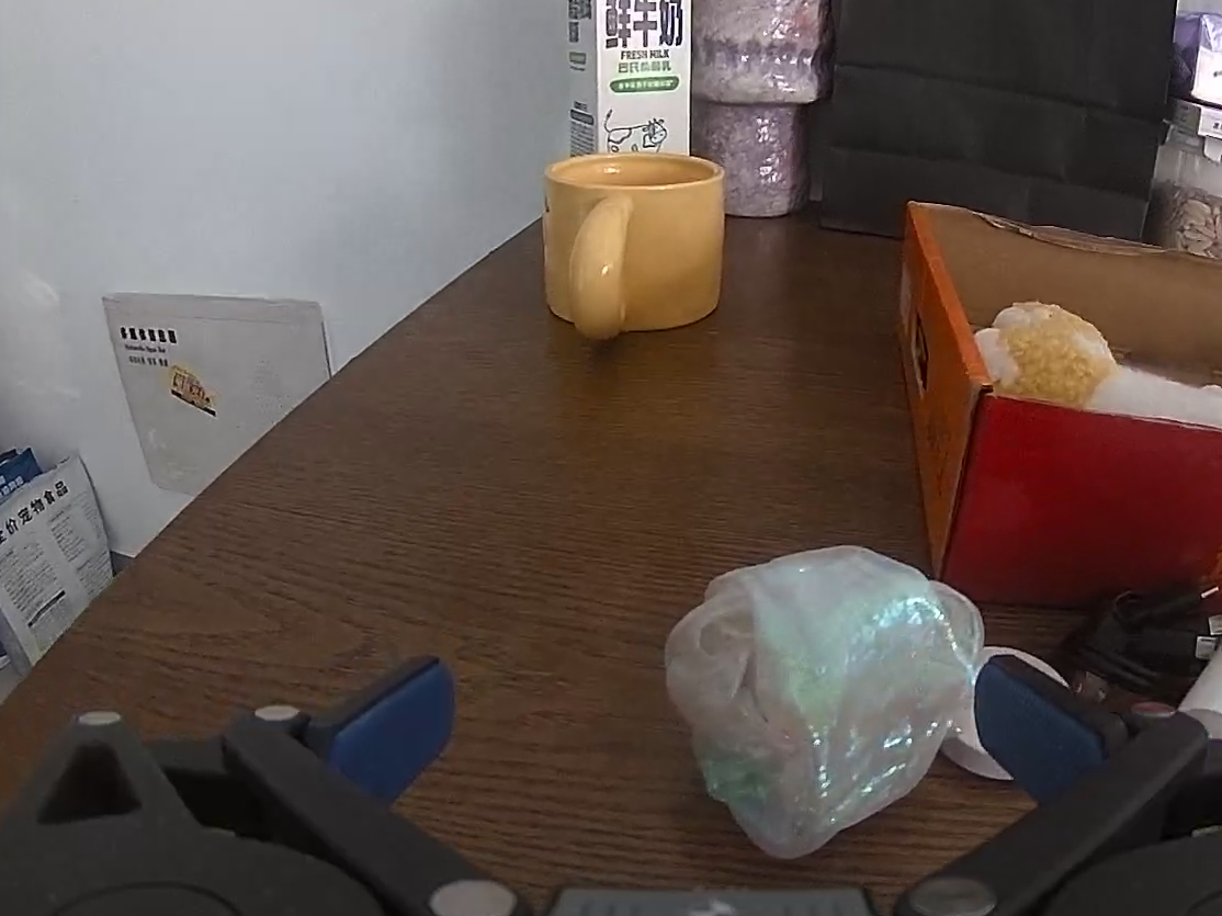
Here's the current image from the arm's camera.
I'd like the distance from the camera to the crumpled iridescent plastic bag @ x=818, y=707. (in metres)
0.141 m.
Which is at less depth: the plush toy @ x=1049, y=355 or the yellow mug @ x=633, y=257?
The plush toy.
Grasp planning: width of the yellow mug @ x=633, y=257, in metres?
0.091 m.
